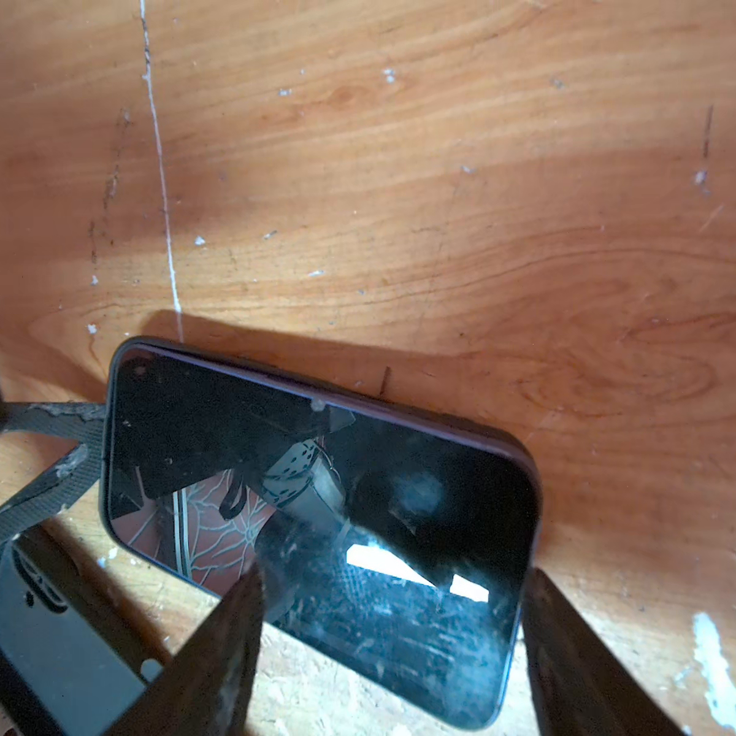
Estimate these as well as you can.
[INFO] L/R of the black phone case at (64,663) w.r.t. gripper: Left
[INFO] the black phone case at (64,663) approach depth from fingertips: 1.6 in
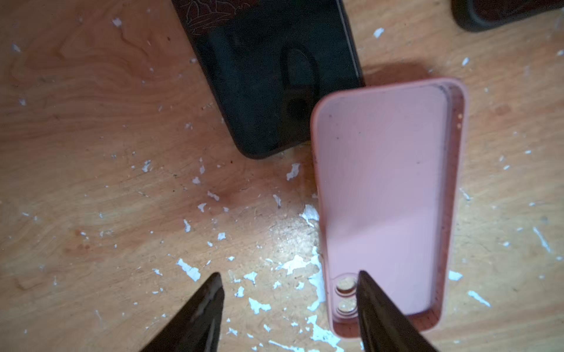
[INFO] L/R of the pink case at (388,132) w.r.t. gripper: Right
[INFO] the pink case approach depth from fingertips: 1.6 in
